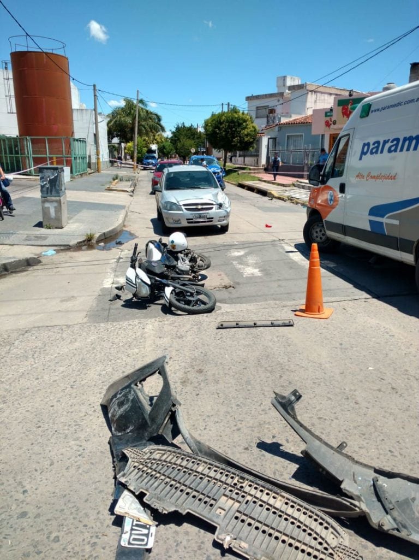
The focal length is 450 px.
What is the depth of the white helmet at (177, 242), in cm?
690.6
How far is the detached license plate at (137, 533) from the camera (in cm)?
249.4
